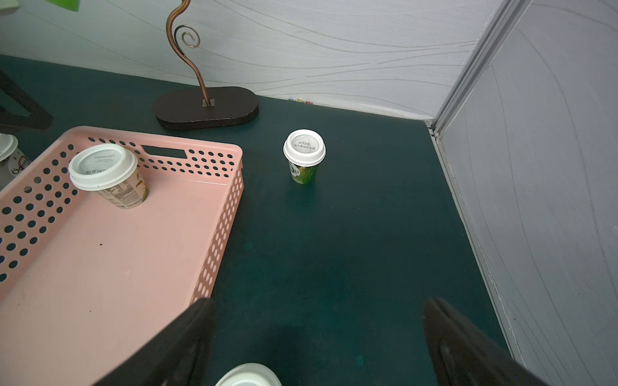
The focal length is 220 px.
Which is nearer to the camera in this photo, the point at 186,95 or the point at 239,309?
the point at 239,309

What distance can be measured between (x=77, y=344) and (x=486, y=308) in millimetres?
541

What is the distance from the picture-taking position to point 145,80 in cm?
55.3

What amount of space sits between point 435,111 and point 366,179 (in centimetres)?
30.8

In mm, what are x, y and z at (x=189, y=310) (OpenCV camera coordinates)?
(-50, 45, 85)

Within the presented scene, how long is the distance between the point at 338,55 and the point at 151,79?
1.586 ft

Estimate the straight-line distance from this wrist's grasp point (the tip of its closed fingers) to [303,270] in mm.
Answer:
243

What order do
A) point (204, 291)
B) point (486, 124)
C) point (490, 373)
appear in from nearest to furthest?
1. point (490, 373)
2. point (204, 291)
3. point (486, 124)

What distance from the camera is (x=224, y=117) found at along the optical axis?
0.481 meters

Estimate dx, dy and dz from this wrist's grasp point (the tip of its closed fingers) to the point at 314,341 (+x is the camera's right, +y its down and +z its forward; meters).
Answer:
(-0.002, 0.133, 0.183)

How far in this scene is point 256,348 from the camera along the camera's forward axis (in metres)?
0.267

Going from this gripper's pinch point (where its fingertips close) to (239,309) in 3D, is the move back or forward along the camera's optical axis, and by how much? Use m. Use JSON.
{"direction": "forward", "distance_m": 0.193}

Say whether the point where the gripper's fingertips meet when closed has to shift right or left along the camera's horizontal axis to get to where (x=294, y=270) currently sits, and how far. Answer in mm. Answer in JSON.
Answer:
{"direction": "left", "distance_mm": 33}

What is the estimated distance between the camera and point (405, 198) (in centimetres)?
43.5

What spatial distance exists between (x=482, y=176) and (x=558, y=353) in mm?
281

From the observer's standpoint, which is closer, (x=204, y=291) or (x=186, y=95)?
(x=204, y=291)

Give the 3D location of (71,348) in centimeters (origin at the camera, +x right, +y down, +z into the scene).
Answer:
(-27.7, 16.9, 24.6)

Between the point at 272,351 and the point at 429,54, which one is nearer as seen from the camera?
the point at 272,351

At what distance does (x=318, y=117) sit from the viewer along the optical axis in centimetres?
55.2

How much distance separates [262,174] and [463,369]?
1.293ft

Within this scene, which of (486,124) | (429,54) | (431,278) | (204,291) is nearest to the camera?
(204,291)

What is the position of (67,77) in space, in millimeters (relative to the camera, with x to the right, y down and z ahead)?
(-600, -250, 522)

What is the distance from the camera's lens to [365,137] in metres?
0.531

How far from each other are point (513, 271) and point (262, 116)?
1.862ft

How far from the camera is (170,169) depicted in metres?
0.381

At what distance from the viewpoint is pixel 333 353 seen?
0.274 m

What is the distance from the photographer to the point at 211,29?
487 millimetres
